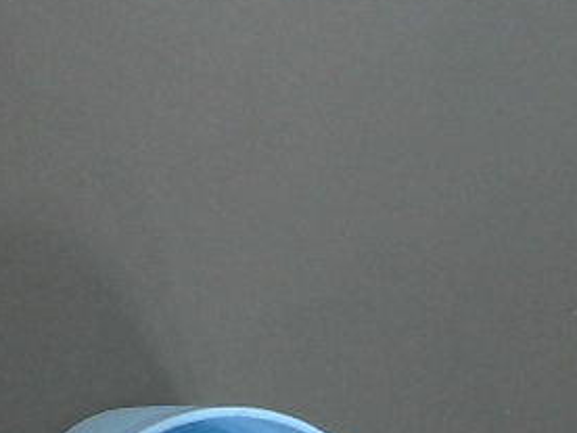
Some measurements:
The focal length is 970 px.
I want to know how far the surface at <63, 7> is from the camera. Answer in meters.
0.260 m
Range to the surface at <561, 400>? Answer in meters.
0.314 m
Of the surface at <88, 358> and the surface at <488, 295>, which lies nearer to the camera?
The surface at <88, 358>
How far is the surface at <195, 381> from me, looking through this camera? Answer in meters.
0.268 m
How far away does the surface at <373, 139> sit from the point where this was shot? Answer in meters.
0.295 m
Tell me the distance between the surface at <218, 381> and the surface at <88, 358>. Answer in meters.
0.037 m
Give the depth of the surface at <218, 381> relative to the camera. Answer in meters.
0.271 m
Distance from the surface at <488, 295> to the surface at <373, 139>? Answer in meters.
0.060 m
